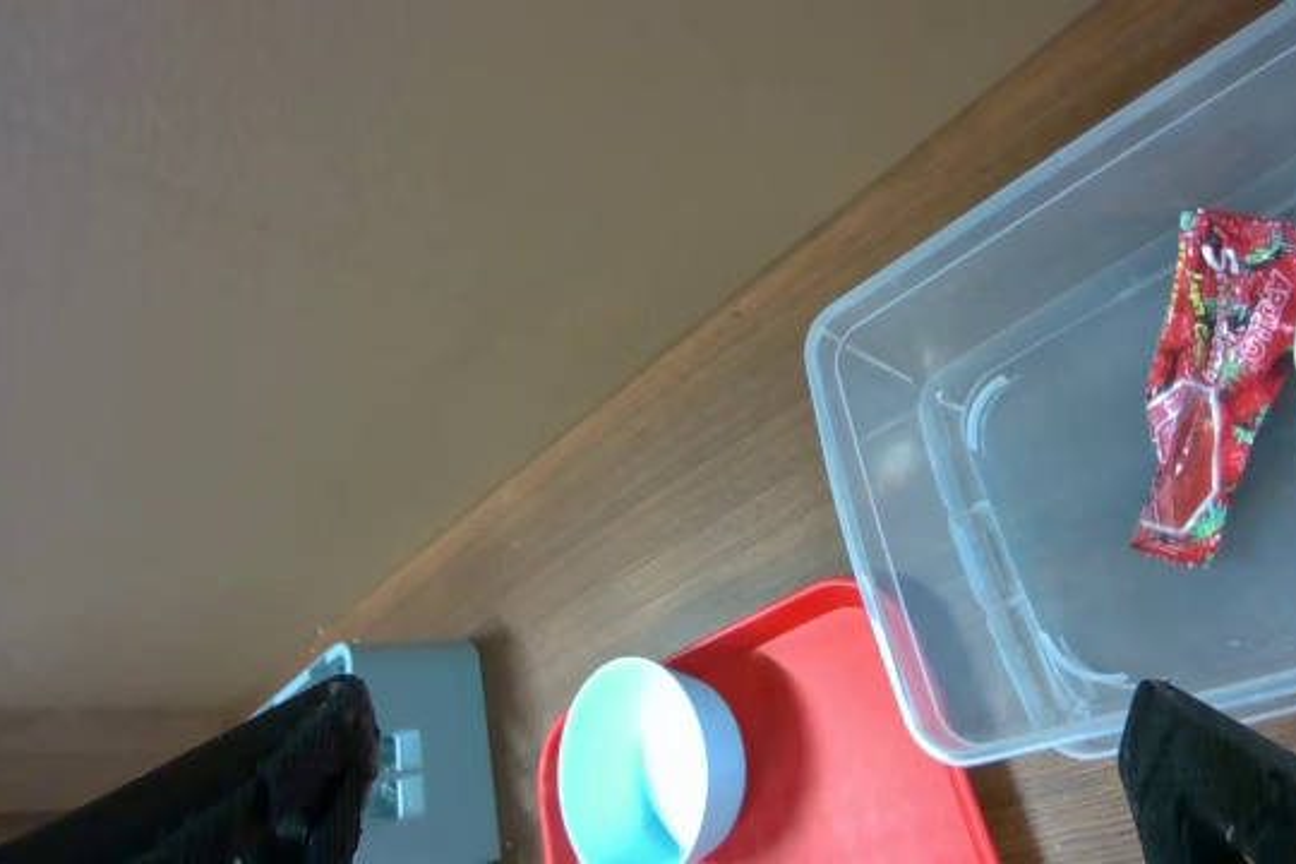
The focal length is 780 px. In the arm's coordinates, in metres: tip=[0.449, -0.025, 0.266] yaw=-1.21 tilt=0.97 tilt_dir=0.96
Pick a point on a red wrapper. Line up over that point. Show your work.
Red wrapper: at (1249, 255)
Where the gripper would land: (1201, 703)
Offset right in the image ≈ 0.047 m
Offset up in the image ≈ 0.162 m
Image right, in the arm's axes = (cos(yaw), sin(yaw)) = (cos(-1.21), sin(-1.21)) = (0.353, -0.936)
Image up, in the arm's axes = (-sin(yaw), cos(yaw)) = (0.936, 0.353)
Move = offset right · image right + offset up · image up = 0.047 · (0.353, -0.936) + 0.162 · (0.936, 0.353) = (0.168, 0.013) m
Goal = tip + move = (0.449, -0.025) + (0.168, 0.013) = (0.617, -0.012) m
Distance to move = √(0.168² + 0.013²) = 0.169 m
Lined up already (within 0.02 m)? 0.169 ≥ 0.02, so no
